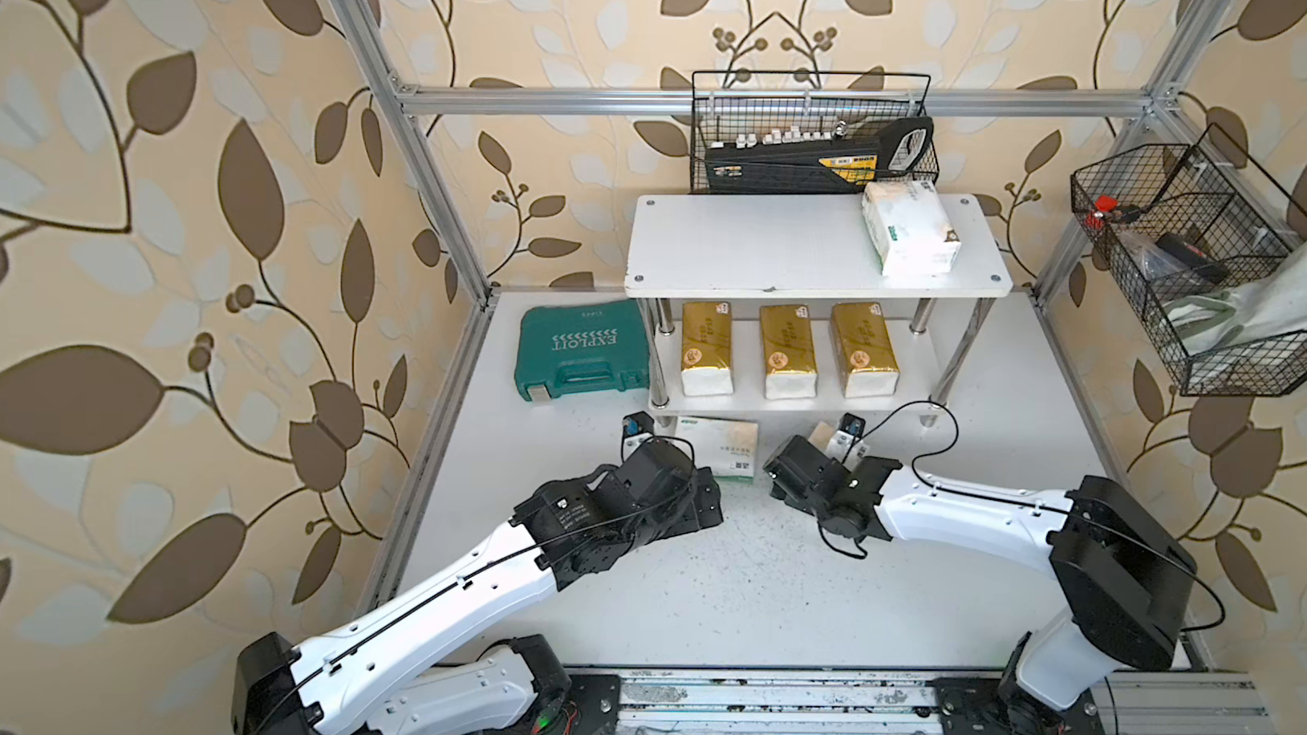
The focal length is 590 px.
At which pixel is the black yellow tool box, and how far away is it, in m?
(836, 157), 0.826 m
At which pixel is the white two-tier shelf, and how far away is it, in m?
(752, 253), 0.796 m
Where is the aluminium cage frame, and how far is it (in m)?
(423, 112), 0.966 m
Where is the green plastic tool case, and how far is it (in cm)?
(586, 347), 107.0 cm
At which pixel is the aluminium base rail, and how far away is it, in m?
(674, 730), 0.740 m
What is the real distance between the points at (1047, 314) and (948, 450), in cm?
75.4
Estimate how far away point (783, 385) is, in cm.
95.1
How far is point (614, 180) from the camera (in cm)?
106.4
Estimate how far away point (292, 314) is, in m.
0.75
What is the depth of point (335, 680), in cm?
41.2
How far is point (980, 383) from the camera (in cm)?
107.4
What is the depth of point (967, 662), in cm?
80.2
